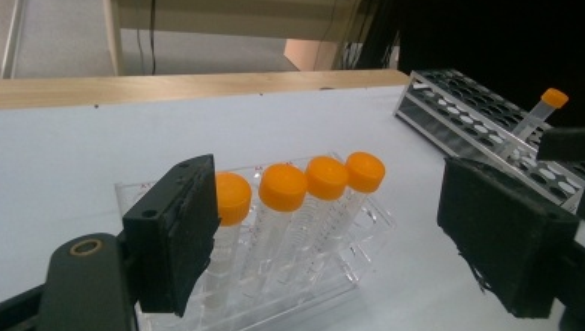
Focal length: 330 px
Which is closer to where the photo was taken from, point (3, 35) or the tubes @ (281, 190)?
The tubes @ (281, 190), it seems.
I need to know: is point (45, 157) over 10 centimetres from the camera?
Yes.
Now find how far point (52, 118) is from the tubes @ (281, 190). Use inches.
Somewhere around 11.6 inches.
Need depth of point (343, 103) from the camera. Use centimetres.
Depth: 48.5 centimetres.
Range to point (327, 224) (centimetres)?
Depth: 18.6 centimetres.
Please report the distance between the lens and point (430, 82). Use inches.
Its depth is about 17.1 inches.
